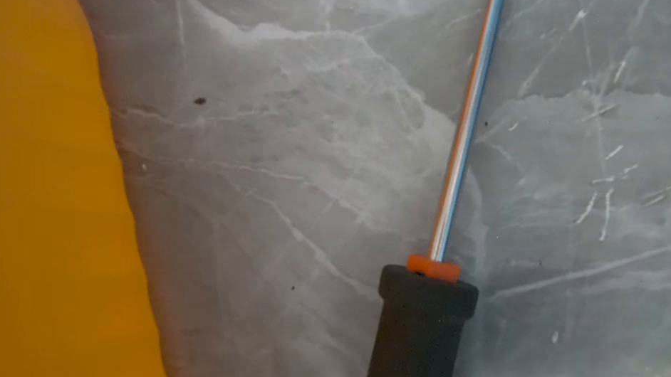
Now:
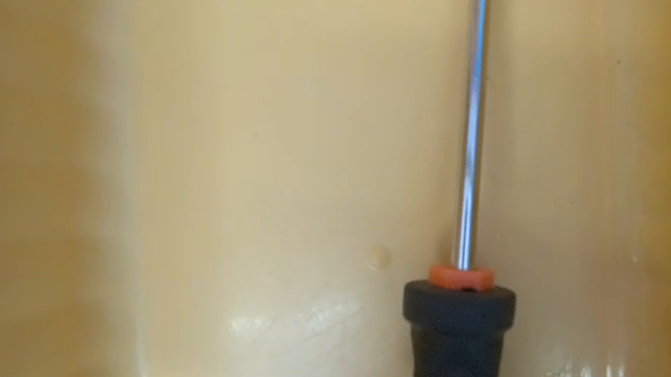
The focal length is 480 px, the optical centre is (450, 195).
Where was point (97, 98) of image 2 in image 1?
out of view
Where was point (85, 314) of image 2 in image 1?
out of view
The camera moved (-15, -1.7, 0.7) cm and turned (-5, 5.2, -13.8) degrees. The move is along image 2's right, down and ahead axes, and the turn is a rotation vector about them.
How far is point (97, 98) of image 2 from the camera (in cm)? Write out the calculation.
Same point in image 1: out of view, so can't triangulate
Depth by eye ≈ 12.0 cm
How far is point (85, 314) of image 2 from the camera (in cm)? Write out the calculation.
Same point in image 1: out of view, so can't triangulate
Depth by eye ≈ 11.8 cm
